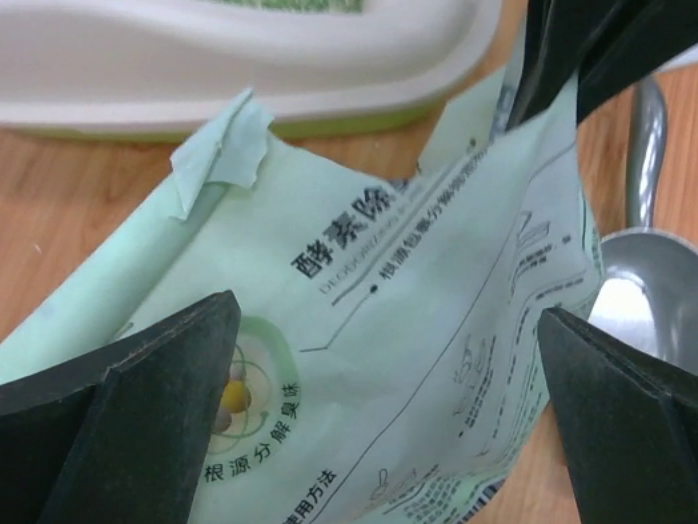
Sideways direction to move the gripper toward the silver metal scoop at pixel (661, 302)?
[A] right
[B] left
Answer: A
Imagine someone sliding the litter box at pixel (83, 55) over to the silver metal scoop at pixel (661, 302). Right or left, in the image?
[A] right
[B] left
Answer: A
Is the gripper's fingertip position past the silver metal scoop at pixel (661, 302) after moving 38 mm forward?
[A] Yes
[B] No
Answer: B
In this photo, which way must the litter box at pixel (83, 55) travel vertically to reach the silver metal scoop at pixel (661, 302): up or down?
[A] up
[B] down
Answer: B
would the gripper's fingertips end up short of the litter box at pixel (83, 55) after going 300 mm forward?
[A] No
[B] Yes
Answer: A
